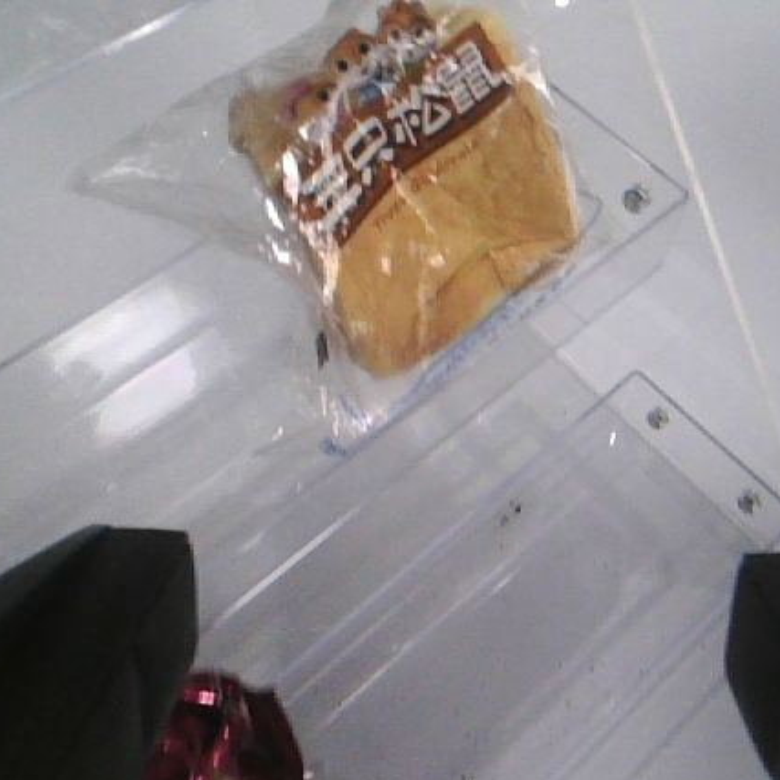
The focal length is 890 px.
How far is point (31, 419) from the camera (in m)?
0.36
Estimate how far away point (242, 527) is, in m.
0.34
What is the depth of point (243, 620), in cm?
32.0
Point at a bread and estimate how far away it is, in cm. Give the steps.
Position in the image: (430, 229)
Edges: (355, 59), (494, 308)
Apparent size = sqrt((494 - 355)^2 + (308 - 59)^2) = 285 px
Actual size ≈ 7.1 cm
Depth = focal length * actual size / apparent size = 890 * 7.1 / 285 = 22.2 cm
